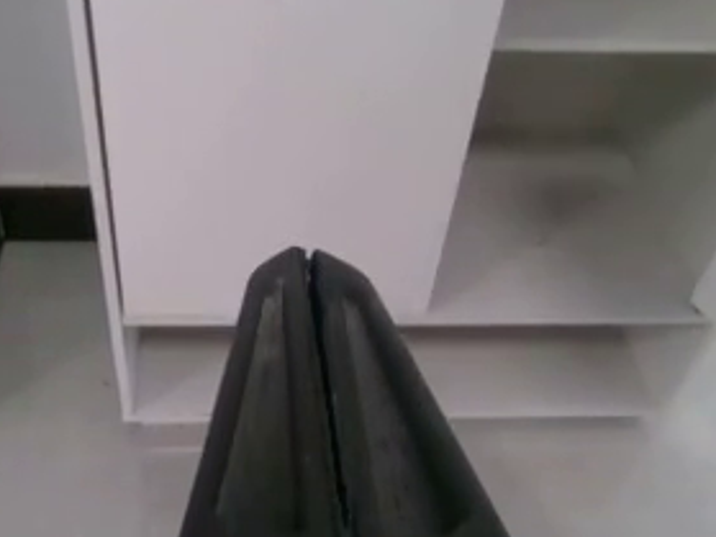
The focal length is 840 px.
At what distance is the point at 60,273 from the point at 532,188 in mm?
439

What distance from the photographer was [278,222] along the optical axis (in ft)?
1.748

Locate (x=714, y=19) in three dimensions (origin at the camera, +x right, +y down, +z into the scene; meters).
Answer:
(0.223, -0.157, 0.575)

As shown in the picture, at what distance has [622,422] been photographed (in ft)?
2.403

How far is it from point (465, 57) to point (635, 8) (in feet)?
0.527

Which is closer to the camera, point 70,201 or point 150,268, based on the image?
point 150,268

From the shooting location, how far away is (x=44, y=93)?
0.711 metres

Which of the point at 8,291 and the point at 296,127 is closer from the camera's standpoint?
the point at 296,127

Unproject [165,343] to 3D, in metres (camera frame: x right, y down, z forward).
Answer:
(-0.167, 0.064, 0.710)

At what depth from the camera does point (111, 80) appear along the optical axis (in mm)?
452

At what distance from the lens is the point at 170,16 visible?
0.433 metres

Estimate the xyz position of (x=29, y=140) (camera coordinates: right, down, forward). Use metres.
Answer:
(-0.299, -0.118, 0.738)

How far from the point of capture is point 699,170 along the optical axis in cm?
65.4

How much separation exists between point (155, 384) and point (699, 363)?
1.394ft

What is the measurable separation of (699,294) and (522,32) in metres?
0.238

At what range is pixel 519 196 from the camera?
0.722m

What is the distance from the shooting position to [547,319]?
0.623m

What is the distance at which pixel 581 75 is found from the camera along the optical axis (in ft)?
2.522

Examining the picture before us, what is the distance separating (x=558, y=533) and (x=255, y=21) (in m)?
0.439

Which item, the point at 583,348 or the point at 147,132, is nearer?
the point at 147,132
